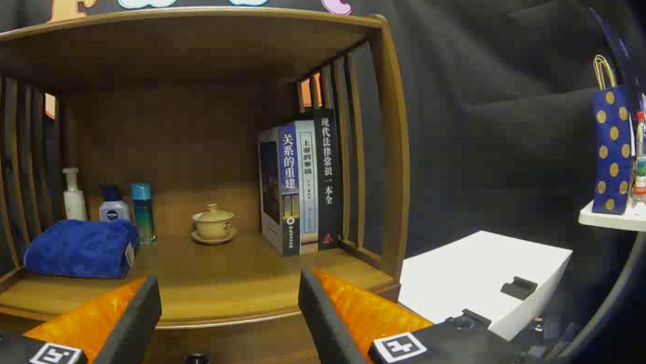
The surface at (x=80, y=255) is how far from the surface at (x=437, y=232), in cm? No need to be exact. It comes to 129 cm.
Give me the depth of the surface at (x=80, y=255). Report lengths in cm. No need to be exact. Depth: 33 cm.
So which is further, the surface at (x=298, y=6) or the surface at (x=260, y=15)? That would be the surface at (x=298, y=6).
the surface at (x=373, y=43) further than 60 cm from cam No
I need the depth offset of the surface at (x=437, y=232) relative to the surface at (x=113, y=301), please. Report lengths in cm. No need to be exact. Roughly 118 cm.
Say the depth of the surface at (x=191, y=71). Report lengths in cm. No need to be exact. The surface at (x=191, y=71) sits about 48 cm away.
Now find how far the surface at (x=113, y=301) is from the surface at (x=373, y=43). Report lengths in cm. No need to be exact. My estimate is 44 cm.
